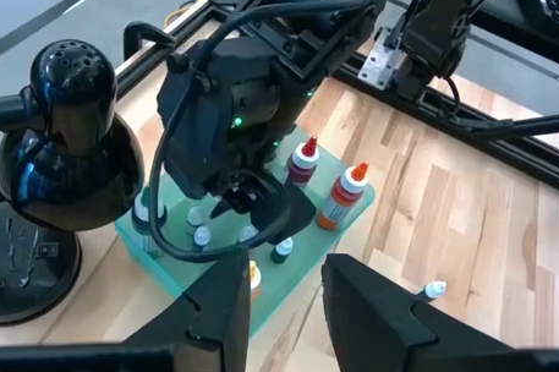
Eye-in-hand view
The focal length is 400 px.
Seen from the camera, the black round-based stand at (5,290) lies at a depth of 37 cm.
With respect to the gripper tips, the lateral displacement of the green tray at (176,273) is 10 cm to the left.
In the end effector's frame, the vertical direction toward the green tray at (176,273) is down.
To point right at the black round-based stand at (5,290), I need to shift 25 cm to the left and 15 cm down.
